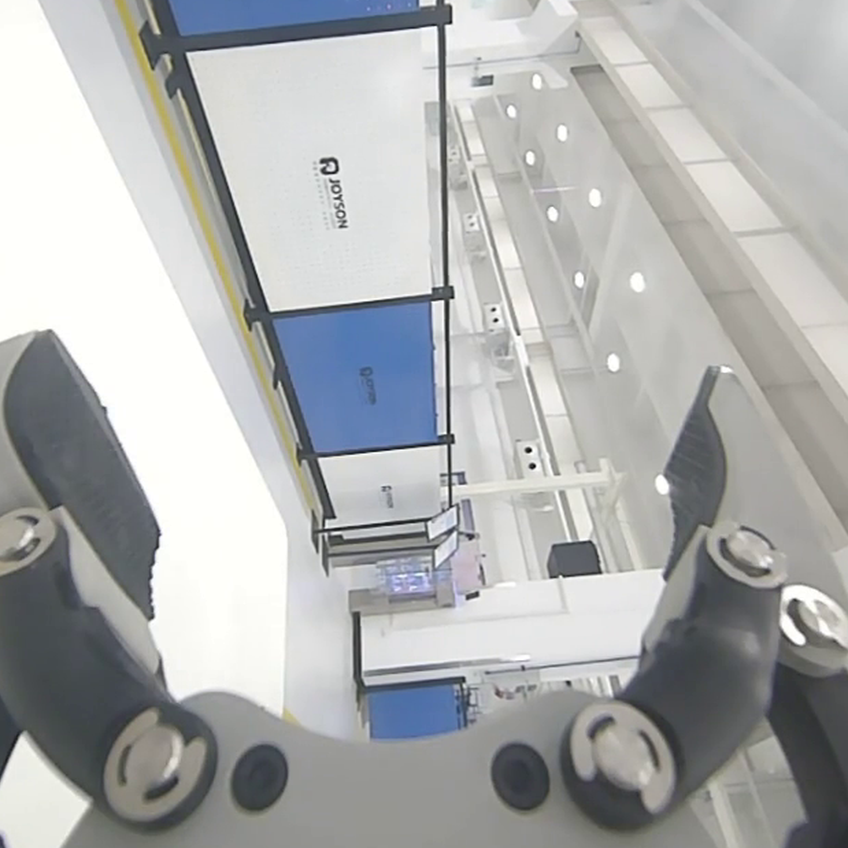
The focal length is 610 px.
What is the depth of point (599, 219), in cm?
594.3
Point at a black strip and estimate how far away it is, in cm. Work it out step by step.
Position in the image: (421, 18)
Edge pixels: (157, 48), (451, 14)
Span in pixels = sqrt((451 - 157)^2 + (48 - 14)^2) = 296 px
Actual span: about 106.5 cm
Distance from the camera = focal length * actual span / span in pixels = 610 * 106.5 / 296 = 219.5 cm
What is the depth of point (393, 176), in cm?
260.5
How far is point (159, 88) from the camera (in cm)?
226.1
